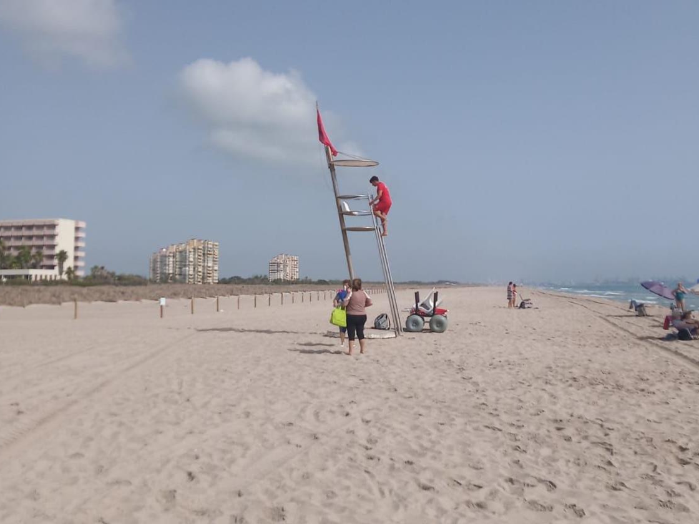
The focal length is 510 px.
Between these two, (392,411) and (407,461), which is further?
(392,411)

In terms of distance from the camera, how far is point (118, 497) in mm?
3945

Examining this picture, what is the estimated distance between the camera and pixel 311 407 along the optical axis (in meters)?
6.42

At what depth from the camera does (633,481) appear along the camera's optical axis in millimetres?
4239

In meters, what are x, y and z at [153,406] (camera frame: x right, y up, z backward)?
(-2.48, -1.83, -6.51)

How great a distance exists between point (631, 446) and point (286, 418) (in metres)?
3.66

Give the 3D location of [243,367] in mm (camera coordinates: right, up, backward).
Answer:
(-1891, -1884, -9189)

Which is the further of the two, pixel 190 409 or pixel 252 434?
pixel 190 409

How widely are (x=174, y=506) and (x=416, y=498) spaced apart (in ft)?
5.93

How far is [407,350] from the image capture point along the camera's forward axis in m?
11.1

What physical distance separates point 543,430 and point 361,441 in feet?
6.70

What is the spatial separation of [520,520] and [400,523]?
33.4 inches

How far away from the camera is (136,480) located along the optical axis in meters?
4.26

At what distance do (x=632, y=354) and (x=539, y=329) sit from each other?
196 inches

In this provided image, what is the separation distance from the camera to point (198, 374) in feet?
28.0

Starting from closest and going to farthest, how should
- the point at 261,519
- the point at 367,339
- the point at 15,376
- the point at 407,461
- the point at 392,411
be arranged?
1. the point at 261,519
2. the point at 407,461
3. the point at 392,411
4. the point at 15,376
5. the point at 367,339

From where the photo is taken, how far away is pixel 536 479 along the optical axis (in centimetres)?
427

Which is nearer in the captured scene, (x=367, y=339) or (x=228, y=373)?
(x=228, y=373)

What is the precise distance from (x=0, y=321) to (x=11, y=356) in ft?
41.3

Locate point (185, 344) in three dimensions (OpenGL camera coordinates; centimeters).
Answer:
(-398, -200, -1251)

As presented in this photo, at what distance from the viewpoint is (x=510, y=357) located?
10.4 m

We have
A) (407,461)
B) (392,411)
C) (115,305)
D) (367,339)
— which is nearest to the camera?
(407,461)

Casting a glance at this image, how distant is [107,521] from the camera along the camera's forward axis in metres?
3.57
